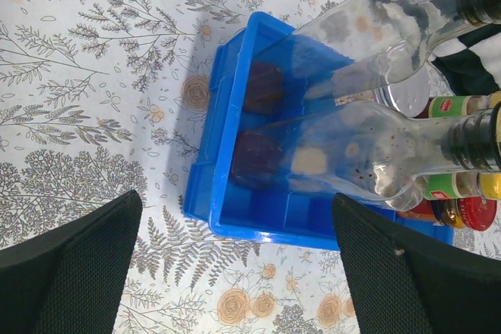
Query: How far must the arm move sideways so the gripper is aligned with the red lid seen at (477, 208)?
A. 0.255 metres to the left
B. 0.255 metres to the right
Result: B.
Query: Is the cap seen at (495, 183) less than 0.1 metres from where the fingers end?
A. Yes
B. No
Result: B.
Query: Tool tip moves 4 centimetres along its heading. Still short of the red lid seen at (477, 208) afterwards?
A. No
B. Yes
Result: B.
